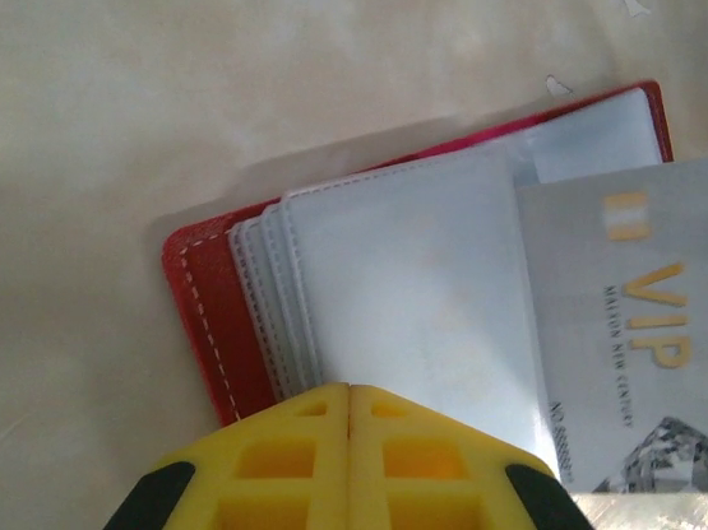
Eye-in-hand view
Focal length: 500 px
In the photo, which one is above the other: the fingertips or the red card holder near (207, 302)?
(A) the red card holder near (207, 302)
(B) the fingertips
A
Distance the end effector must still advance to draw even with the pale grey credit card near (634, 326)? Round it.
0.02 m
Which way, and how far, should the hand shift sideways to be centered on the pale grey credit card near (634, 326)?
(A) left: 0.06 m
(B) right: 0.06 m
B
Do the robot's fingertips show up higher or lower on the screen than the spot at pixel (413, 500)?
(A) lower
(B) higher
B
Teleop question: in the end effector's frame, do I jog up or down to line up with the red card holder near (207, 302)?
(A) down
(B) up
B
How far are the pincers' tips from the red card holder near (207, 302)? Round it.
0.03 m
